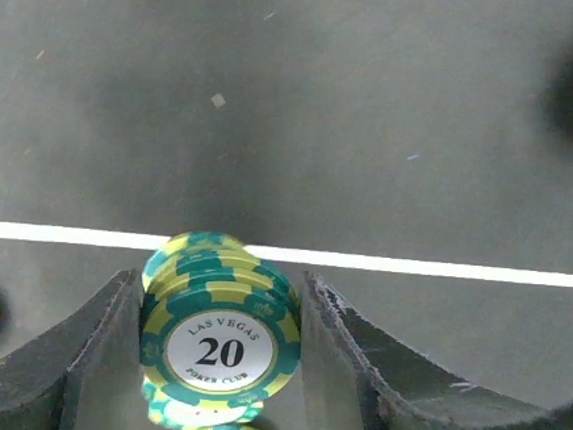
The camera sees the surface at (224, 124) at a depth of 6.4 inches.
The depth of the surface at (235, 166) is 6.7 inches.
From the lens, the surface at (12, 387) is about 2.8 inches away.
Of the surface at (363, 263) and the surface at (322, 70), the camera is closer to the surface at (322, 70).
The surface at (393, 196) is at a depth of 7.1 inches.
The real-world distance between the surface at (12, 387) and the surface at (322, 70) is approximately 4.6 inches.
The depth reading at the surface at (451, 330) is 8.1 inches.
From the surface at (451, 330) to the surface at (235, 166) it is 3.8 inches.
